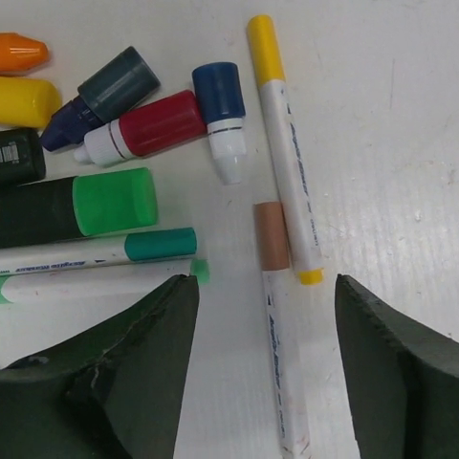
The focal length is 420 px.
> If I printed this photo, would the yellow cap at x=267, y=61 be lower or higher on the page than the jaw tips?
In the photo, the yellow cap at x=267, y=61 appears higher than the jaw tips.
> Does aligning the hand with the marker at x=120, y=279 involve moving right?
No.
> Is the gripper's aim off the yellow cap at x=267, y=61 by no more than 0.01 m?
No.
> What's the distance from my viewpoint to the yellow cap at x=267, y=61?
Close to 0.184 m.
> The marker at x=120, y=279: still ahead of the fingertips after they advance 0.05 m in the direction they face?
No.
